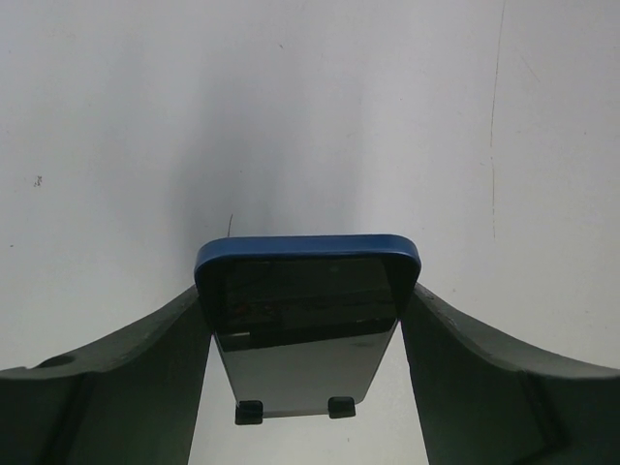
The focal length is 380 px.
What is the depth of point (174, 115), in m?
0.283
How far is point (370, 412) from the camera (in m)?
0.293
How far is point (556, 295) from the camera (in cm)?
31.0
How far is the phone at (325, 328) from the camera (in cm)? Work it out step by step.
Actual span ≈ 7.0 cm
Edge pixels: (213, 331), (394, 327)
Span in the image = √((394 − 213)² + (331 − 327)²) = 181 px
Depth = focal length × actual span / span in the image = 380 × 7.0 / 181 = 14.7 cm
